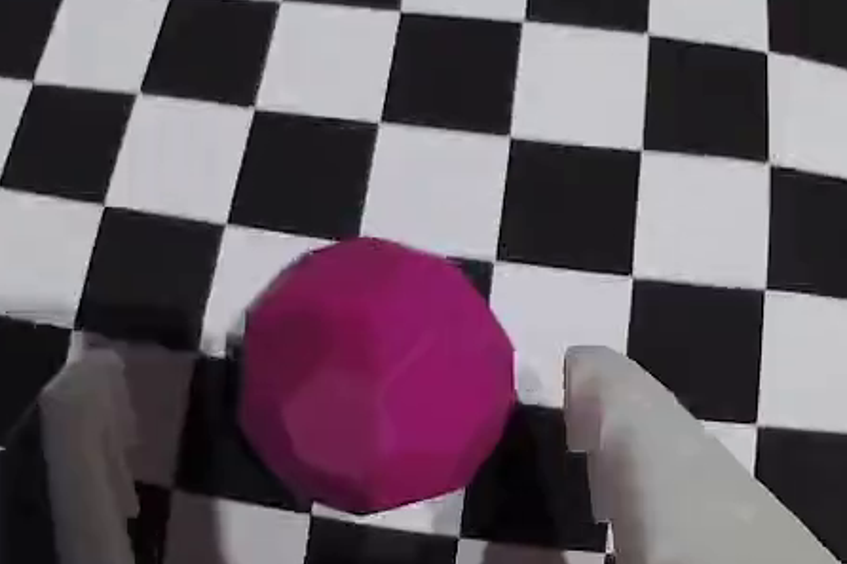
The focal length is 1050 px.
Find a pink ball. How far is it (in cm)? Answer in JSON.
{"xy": [376, 395], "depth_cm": 11.1}
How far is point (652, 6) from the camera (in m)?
0.167
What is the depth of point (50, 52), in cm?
16.4
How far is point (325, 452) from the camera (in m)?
0.112
